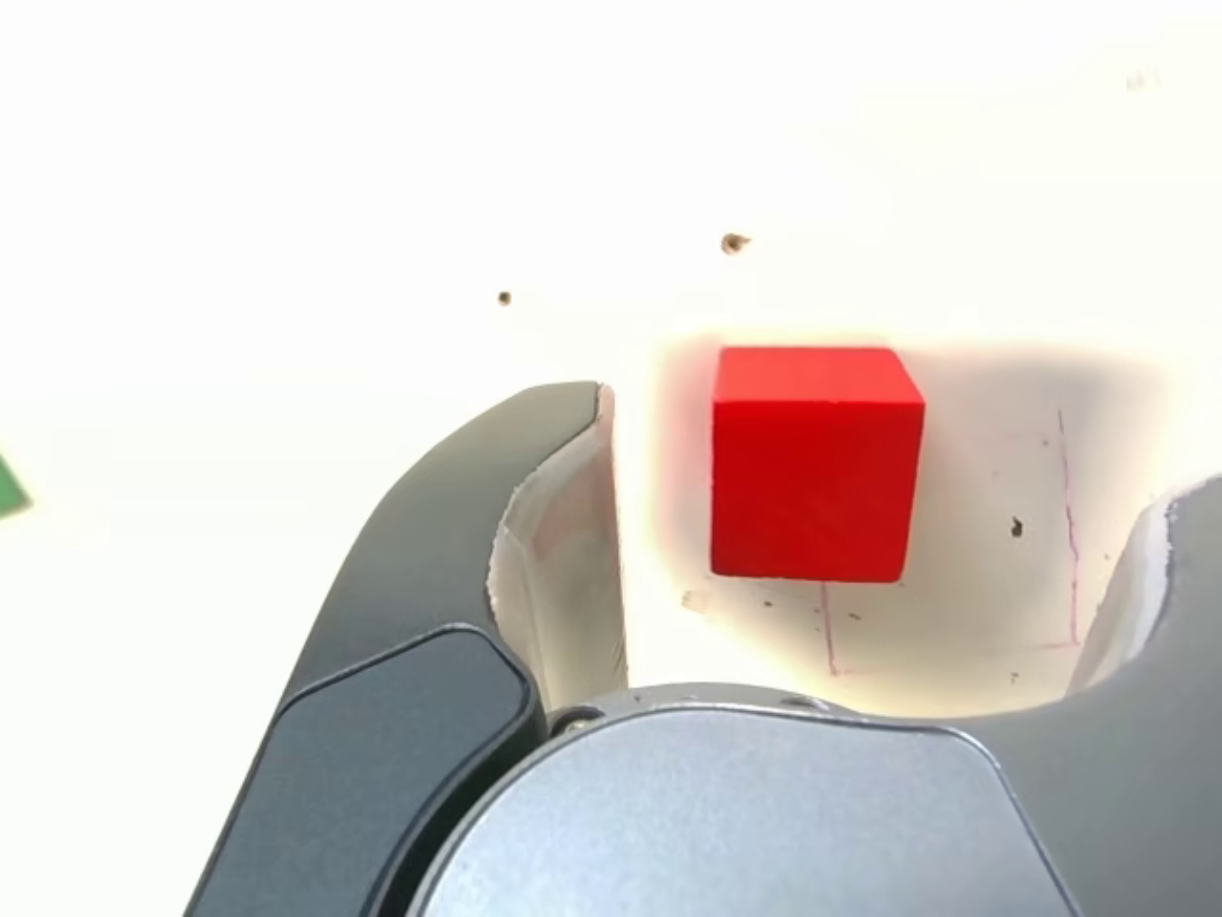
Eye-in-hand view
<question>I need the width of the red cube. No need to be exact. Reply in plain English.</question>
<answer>It's about 4 cm across.</answer>
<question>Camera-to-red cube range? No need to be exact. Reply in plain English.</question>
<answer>I'd estimate 15 cm.</answer>
